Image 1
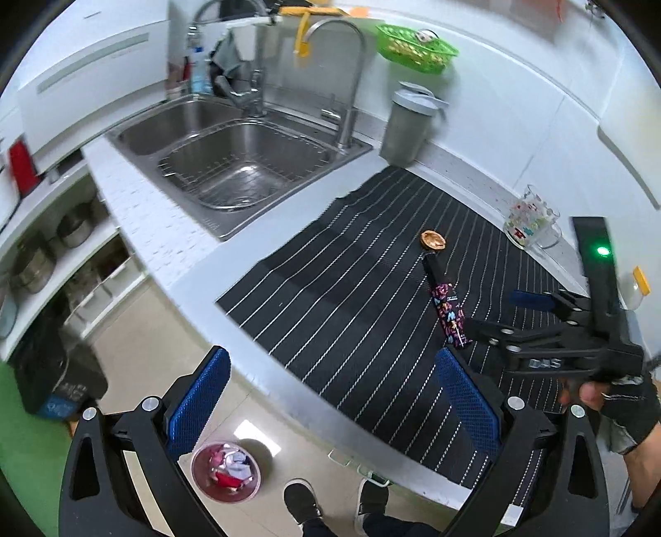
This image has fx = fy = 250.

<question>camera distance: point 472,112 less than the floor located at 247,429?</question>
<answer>yes</answer>
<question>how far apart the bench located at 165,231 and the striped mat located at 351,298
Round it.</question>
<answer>26 centimeters</answer>
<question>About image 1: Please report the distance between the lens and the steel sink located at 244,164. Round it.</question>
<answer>59 centimeters</answer>
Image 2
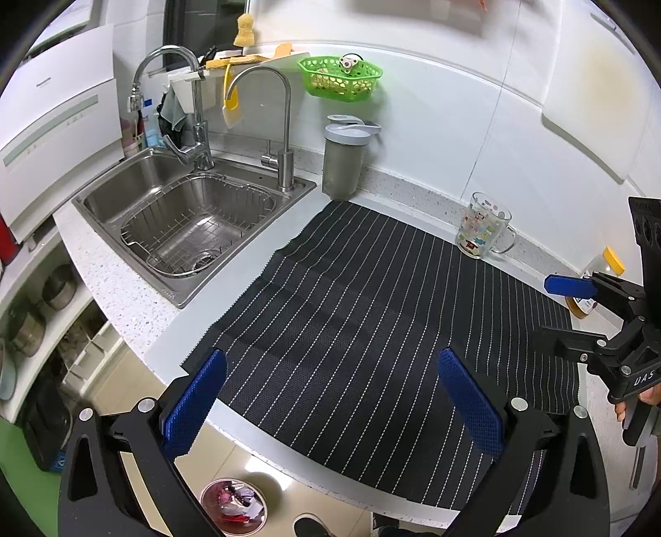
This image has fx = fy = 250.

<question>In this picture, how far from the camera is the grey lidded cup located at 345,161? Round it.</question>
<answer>45 centimeters</answer>
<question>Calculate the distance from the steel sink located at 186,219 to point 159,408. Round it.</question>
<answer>66 centimeters</answer>
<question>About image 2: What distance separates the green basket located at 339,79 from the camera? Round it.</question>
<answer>33 centimeters</answer>
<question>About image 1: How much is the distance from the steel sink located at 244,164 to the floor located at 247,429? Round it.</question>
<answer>92 centimeters</answer>
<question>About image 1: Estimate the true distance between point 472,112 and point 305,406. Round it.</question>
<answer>56 centimeters</answer>
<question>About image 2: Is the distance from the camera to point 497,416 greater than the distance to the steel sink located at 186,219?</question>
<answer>no</answer>
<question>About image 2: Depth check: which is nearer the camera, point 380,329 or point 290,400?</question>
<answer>point 290,400</answer>
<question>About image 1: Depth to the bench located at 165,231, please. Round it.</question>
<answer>29 centimeters</answer>
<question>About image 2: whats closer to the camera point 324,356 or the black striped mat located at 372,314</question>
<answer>point 324,356</answer>
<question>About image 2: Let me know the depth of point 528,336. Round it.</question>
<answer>34 centimeters</answer>
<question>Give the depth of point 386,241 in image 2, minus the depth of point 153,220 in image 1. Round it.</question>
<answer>15 centimeters</answer>
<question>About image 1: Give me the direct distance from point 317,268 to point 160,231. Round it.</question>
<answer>22 centimeters</answer>
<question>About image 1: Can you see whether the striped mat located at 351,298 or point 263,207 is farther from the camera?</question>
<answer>point 263,207</answer>
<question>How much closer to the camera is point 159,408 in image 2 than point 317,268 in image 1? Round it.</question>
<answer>23 centimeters</answer>
